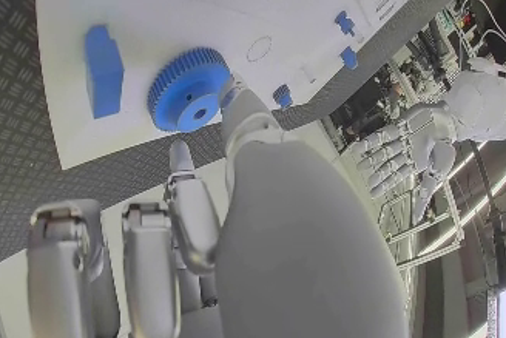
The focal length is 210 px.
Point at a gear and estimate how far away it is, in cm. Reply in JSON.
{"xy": [190, 88], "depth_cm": 12.2}
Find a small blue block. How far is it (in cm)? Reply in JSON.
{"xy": [104, 67], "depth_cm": 6.4}
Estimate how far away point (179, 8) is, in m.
0.087
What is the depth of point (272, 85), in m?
0.232
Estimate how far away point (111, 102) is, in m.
0.076
